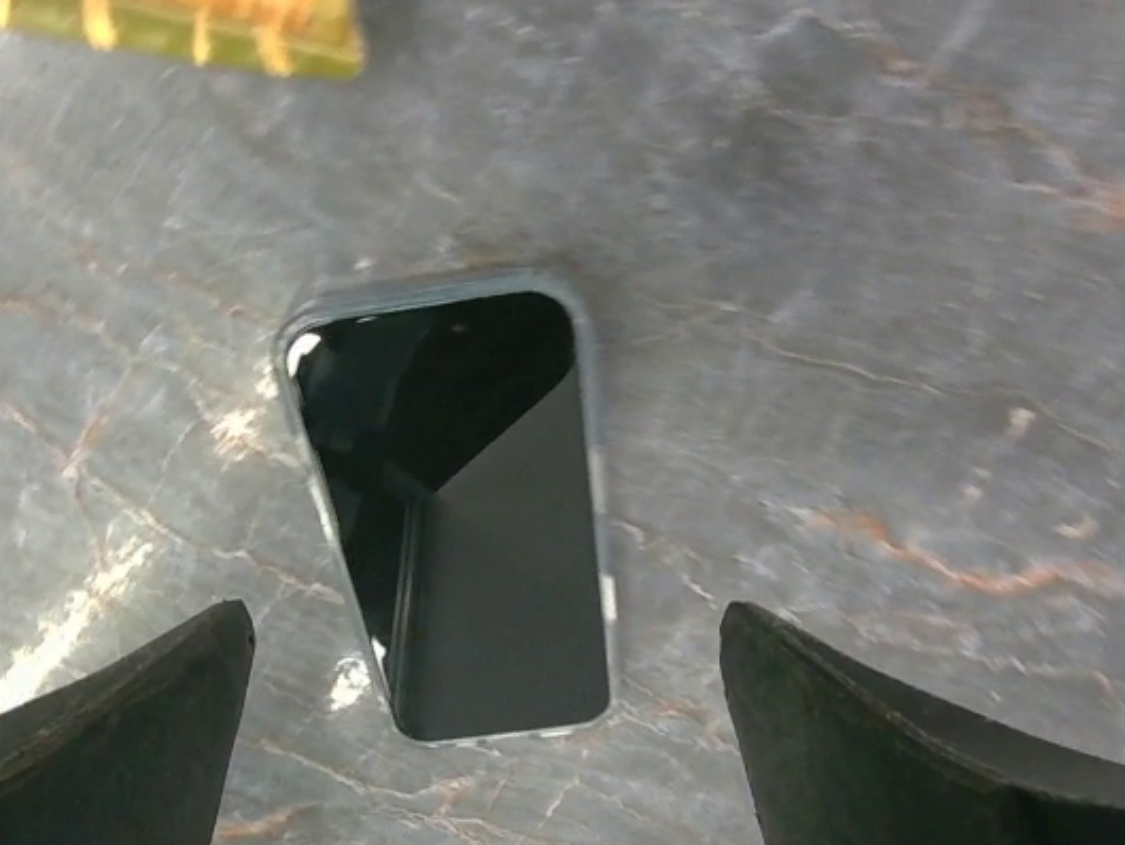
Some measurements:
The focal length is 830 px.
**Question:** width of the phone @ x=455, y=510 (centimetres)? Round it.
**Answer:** 7

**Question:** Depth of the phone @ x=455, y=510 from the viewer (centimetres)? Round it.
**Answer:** 22

